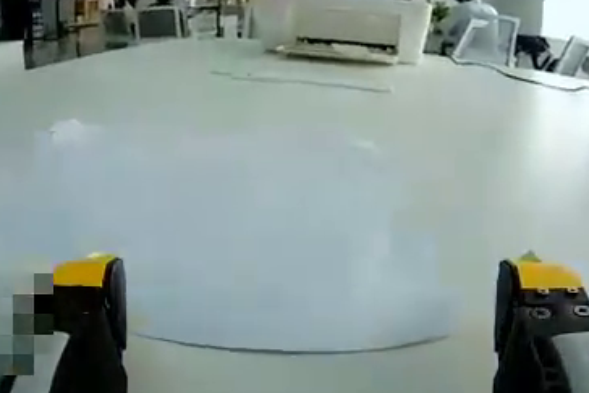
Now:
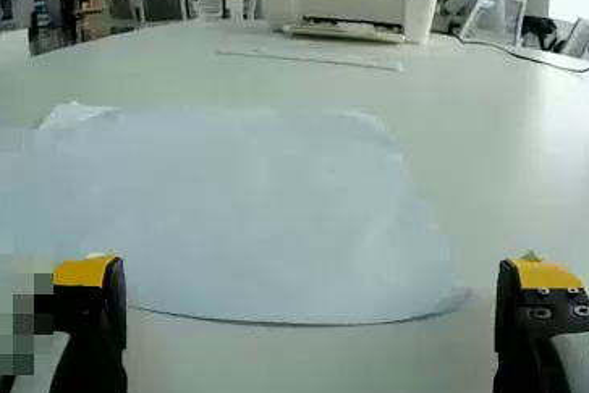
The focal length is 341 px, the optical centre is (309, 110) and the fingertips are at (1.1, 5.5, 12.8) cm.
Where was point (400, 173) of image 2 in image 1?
[392, 196]
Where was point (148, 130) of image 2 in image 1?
[140, 147]
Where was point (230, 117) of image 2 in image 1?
[223, 137]
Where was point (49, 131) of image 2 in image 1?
[42, 145]
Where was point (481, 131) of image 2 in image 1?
[473, 153]
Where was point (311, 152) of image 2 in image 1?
[303, 175]
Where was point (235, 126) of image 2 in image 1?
[227, 147]
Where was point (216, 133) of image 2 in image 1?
[208, 153]
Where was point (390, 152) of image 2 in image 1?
[383, 174]
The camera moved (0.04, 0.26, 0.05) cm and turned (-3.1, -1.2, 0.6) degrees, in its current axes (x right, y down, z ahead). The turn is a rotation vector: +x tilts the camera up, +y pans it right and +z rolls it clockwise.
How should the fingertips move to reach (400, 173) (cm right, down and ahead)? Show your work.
Match in image 1: (392, 196)
Lens distortion: small
With the camera's turn undone = (392, 196) rotated by (3.1, 1.2, -0.6) degrees = (399, 176)
Disparity in y = 176 - 173 = 3 px, too small to triangulate
Depth: about 19.7 cm
Right of the camera: about 5.4 cm
Down from the camera: about 3.8 cm
Offset = (right, down, depth) - fingertips = (5.4, 3.8, 19.7) - (1.1, 5.5, 12.8) = (4.3, -1.7, 6.9) cm
Between the fingers? no
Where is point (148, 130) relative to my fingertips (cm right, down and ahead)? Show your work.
Match in image 1: (140, 147)
Lens distortion: too large to triangulate
Depth: about 23.9 cm
Right of the camera: about -12.3 cm
Down from the camera: about 1.5 cm
Offset = (right, down, depth) - fingertips = (-12.3, 1.5, 23.9) - (1.1, 5.5, 12.8) = (-13.4, -4.0, 11.1) cm
Between the fingers? no
